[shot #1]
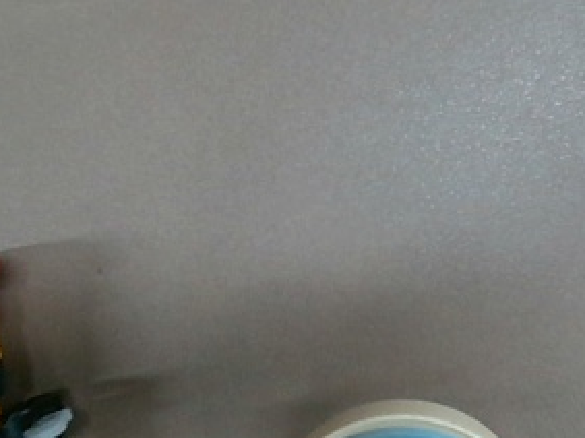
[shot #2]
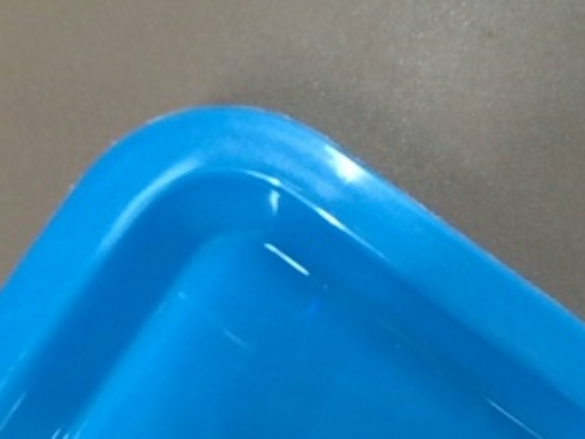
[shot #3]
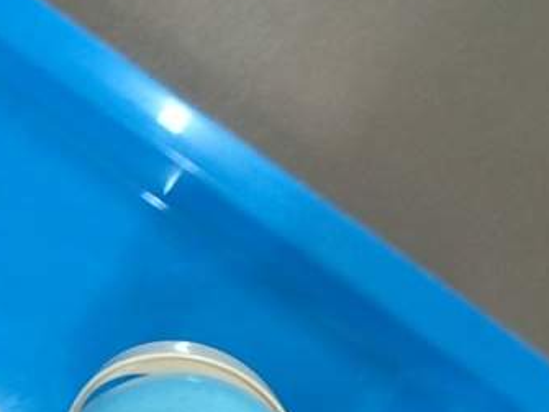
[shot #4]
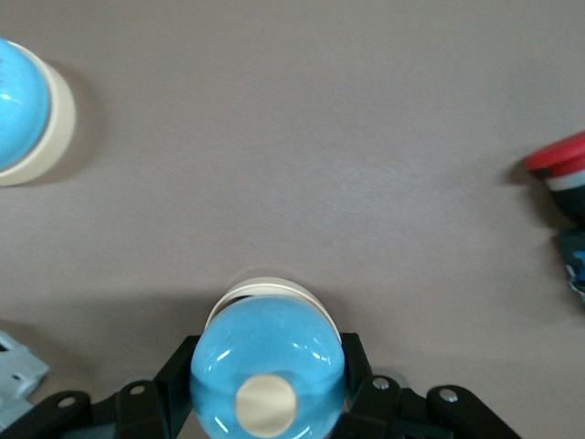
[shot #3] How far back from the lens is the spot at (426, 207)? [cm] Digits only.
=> 20.3
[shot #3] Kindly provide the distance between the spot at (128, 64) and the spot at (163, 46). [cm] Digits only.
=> 3.5
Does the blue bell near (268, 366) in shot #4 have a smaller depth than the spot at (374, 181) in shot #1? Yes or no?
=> yes
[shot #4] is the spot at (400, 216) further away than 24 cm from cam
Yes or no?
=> no
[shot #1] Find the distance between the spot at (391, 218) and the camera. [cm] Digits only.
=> 18.3
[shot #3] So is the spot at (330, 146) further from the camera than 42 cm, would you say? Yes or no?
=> no
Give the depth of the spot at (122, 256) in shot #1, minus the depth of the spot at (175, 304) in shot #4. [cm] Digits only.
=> 3.2
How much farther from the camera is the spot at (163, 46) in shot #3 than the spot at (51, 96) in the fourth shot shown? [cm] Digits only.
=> 4.3
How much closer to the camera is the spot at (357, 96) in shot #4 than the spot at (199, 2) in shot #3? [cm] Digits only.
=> 3.0
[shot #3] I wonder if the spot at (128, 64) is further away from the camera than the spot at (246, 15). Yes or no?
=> no
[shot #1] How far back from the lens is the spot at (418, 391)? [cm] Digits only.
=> 18.3
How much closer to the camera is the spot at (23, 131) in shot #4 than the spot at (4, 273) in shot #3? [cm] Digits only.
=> 4.1
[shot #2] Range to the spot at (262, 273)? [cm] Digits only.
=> 19.1
